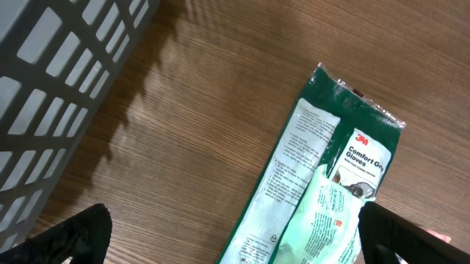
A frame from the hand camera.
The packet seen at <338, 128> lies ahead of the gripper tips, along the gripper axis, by 0.173 m.
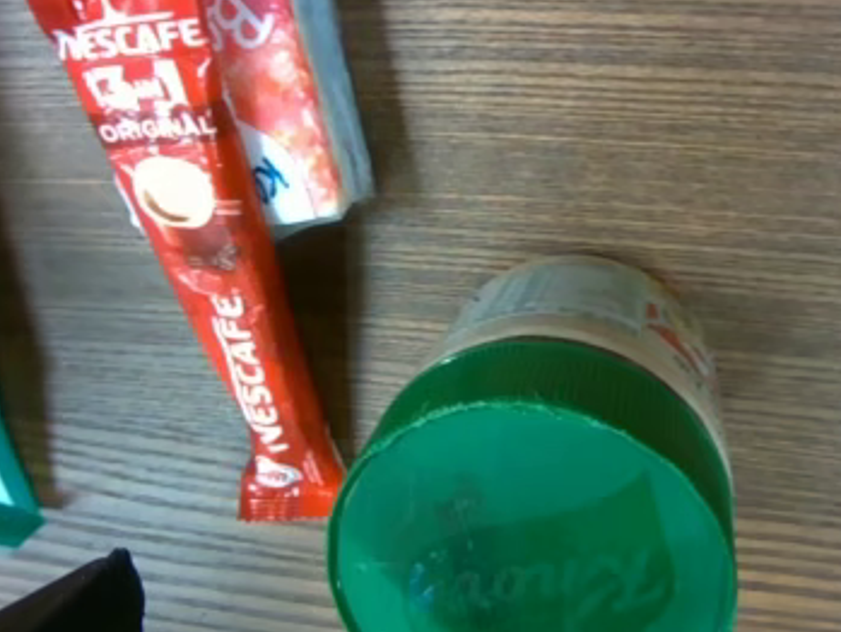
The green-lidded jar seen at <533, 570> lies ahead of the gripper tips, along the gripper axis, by 0.022 m.
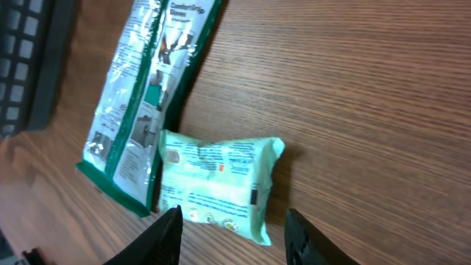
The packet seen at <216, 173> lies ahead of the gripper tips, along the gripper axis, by 0.080 m.
